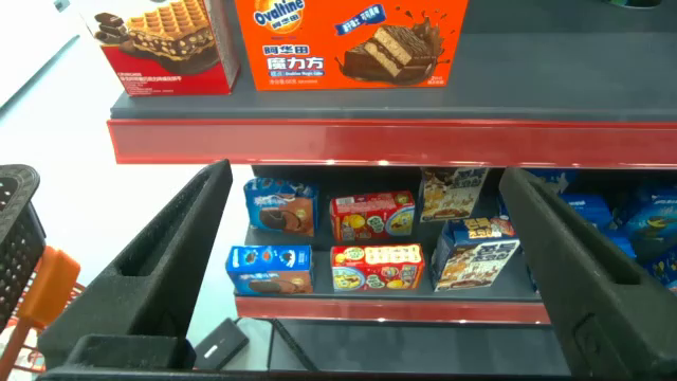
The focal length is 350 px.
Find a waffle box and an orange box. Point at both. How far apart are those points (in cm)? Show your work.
Waffle box: at (165, 47), depth: about 24.9 cm
Orange box: at (349, 43), depth: about 25.1 cm
Gap in the image plane: about 13.4 cm
Depth gap = 25.1 - 24.9 = 0.2 cm
Distance = sqrt(gap in the image plane^2 + depth gap^2) = sqrt(13.4^2 + 0.2^2) = 13.4 cm
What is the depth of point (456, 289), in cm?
55.2
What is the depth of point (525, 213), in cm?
11.0
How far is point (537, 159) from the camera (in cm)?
28.6
